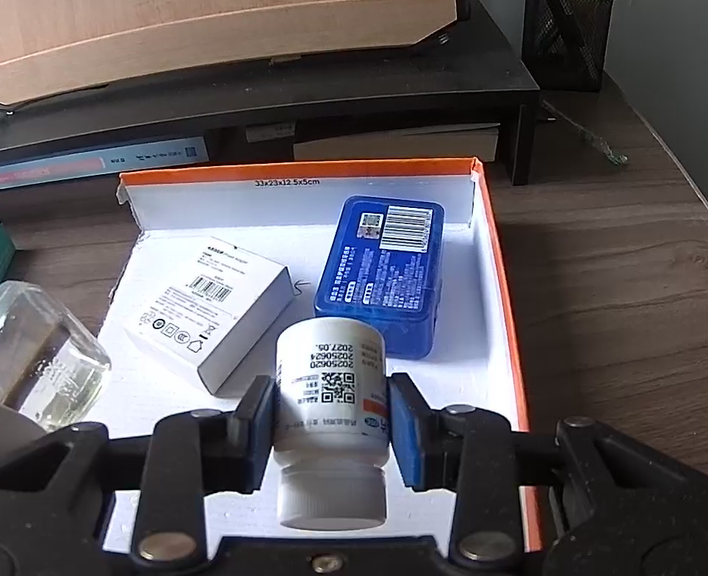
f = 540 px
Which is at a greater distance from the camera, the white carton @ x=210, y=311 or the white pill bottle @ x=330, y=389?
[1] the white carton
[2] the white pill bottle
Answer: [1] the white carton
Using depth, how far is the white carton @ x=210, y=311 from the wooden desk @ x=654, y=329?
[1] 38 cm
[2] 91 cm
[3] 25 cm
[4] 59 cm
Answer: [3] 25 cm
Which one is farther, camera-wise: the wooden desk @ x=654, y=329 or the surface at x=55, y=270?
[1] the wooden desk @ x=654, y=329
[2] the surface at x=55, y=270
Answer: [2] the surface at x=55, y=270
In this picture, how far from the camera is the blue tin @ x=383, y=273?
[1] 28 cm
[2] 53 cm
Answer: [1] 28 cm
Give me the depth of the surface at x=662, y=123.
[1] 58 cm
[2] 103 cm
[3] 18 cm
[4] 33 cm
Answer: [1] 58 cm
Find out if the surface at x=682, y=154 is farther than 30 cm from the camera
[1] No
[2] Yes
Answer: [2] Yes
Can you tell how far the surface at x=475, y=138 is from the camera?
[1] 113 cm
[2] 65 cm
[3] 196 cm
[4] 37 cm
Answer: [4] 37 cm
